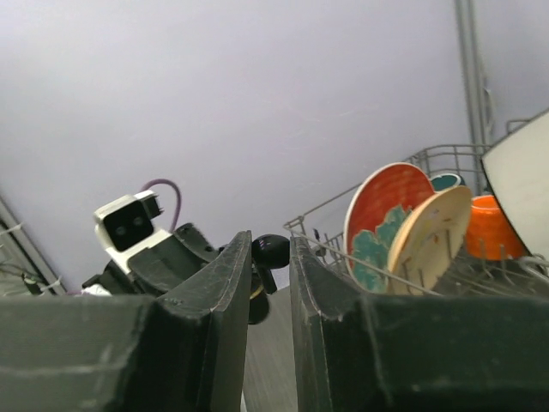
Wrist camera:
(1) From where the camera sits, does the spot at pixel column 478, row 231 lie nearer than the spot at pixel column 260, row 165? (yes/no)
Solution: Yes
(2) Does the spot at pixel column 314, row 345 lie beyond 110 millimeters of the camera? (yes/no)
Solution: No
(3) Which is further off, the spot at pixel column 479, row 80 or the spot at pixel column 391, row 369?
Solution: The spot at pixel column 479, row 80
(4) Roughly how far is the spot at pixel column 260, row 165 from the spot at pixel column 162, row 269 in the actual scene?
Solution: 463 millimeters
(5) Which one is closer to the lens, the spot at pixel column 162, row 269 or the spot at pixel column 56, row 181, in this image?
Solution: The spot at pixel column 162, row 269
(6) In three-dimensional space, how far apart are the spot at pixel column 56, row 181 and the spot at pixel column 391, row 369?
Solution: 734 millimeters
(7) dist the spot at pixel column 478, row 231 to the spot at pixel column 314, row 345?
Solution: 557 millimeters
